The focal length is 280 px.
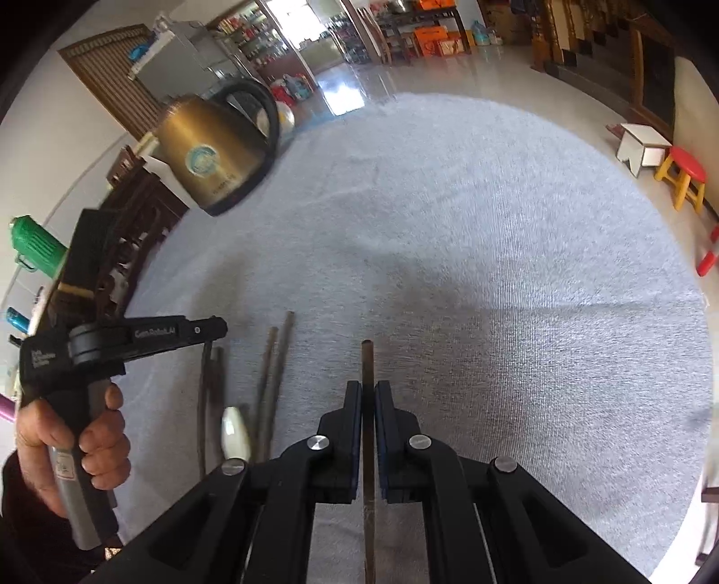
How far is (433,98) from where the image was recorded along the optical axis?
32.8 centimetres

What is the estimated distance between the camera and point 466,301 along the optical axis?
172 mm

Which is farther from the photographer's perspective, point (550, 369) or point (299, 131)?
point (299, 131)

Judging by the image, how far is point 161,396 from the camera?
0.257 metres

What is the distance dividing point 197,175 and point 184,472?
1.307 feet

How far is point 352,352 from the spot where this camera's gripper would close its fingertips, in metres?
0.060

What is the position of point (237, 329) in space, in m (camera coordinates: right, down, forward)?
(-0.122, 0.012, 0.246)

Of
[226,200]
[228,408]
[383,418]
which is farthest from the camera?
[226,200]

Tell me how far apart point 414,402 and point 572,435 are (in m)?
0.098

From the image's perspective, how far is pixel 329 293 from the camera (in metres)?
0.219

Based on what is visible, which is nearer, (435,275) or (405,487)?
(405,487)

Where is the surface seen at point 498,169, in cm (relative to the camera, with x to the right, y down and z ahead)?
(12.7, -13.9, 21.2)

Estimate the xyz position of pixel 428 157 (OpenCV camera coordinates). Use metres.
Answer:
(0.068, -0.169, 0.254)

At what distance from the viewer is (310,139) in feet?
1.290

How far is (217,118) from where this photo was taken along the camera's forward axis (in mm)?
292

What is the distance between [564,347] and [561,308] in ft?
0.086

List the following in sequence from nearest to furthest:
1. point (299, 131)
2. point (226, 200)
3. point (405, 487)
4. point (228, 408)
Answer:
point (405, 487) < point (228, 408) < point (226, 200) < point (299, 131)

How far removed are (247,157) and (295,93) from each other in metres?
3.548

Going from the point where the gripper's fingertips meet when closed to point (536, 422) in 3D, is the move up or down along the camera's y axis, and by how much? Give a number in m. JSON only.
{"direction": "down", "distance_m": 0.022}

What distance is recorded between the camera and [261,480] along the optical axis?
0.211 ft

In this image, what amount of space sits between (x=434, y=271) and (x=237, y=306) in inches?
7.68

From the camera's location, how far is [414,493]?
0.064 m

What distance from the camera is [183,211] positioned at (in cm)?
71.2

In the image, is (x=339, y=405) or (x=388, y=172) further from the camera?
(x=388, y=172)

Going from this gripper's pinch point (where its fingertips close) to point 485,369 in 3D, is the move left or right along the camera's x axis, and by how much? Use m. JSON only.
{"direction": "right", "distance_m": 0.069}

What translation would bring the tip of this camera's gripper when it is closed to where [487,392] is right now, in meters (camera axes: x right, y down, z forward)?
(0.069, 0.007, 0.013)

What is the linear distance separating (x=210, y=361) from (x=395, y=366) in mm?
188
